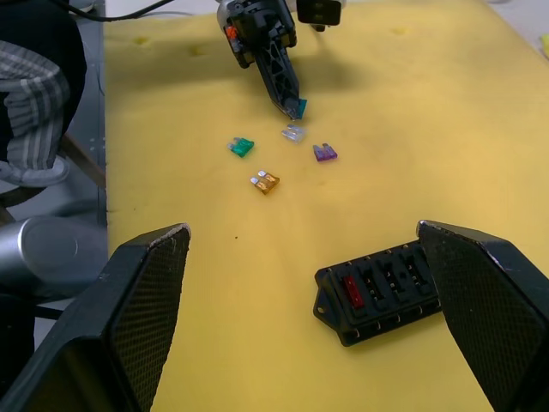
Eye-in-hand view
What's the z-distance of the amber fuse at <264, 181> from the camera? 10.8 in
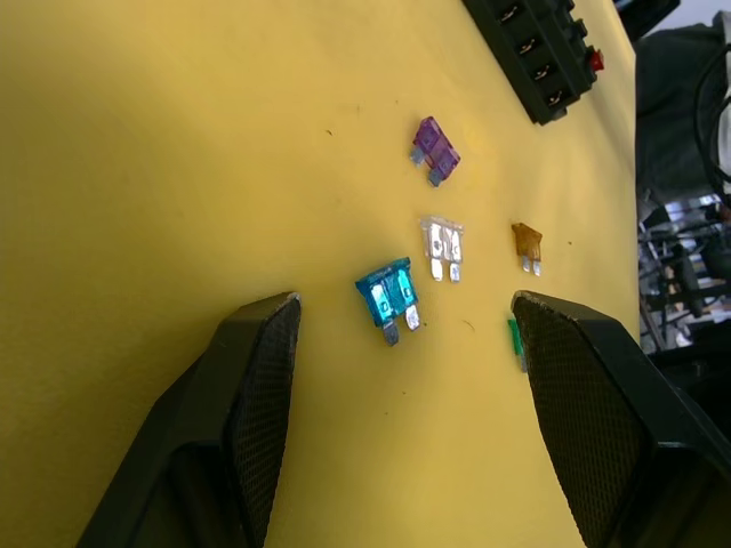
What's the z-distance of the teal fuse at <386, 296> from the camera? 4.4 in
